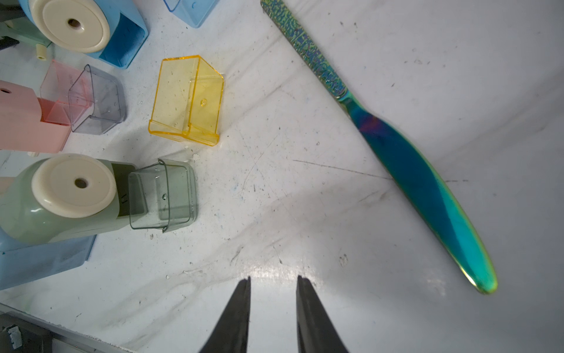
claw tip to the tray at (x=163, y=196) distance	12.8 centimetres.
